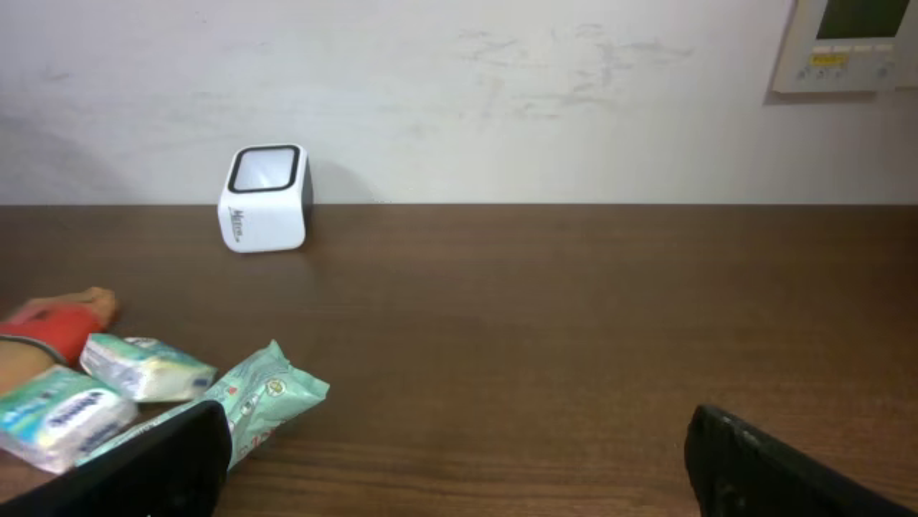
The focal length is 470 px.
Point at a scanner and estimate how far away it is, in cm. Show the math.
Pixel: (266, 200)
Edges: (220, 198), (309, 198)
Apparent size = 309 - 220 = 89 px
True size ≈ 9.4 cm
Depth = focal length × true size / apparent size = 470 × 9.4 / 89 = 49.6 cm
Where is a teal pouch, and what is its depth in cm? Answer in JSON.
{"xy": [266, 395], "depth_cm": 27.4}
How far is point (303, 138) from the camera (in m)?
0.604
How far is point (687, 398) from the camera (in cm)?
32.4
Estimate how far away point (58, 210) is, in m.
0.656
